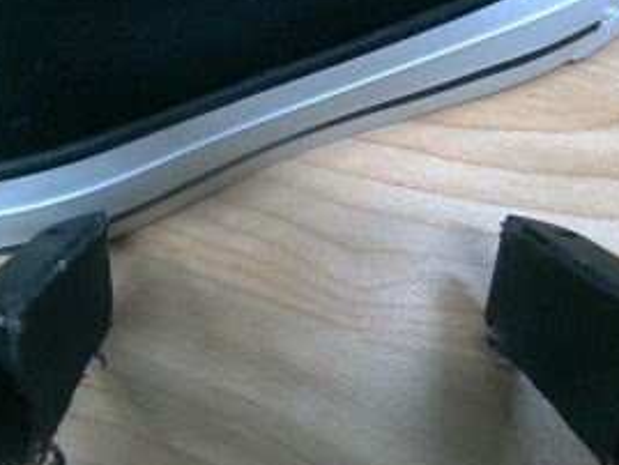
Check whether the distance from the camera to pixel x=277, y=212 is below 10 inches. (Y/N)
Y

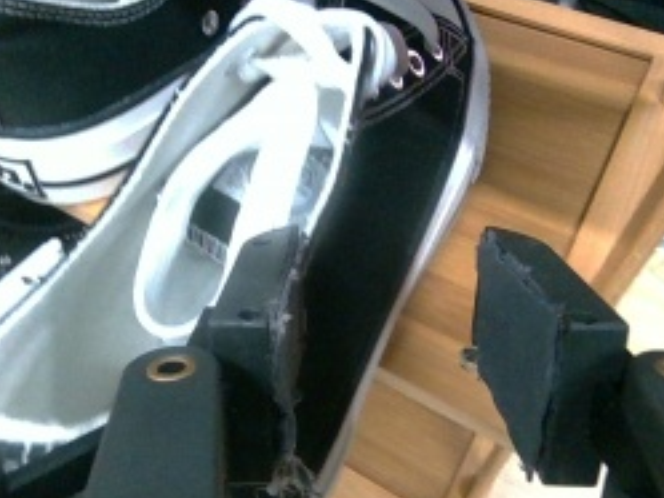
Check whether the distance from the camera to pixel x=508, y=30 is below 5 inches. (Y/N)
N

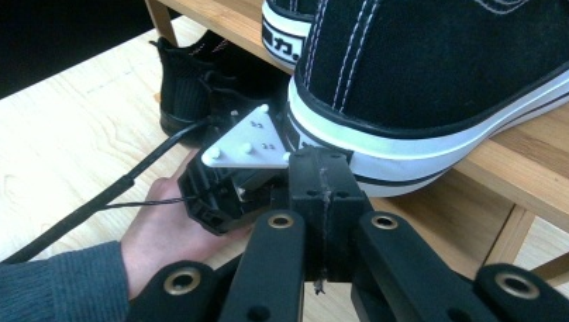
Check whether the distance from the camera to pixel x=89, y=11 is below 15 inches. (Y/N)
N

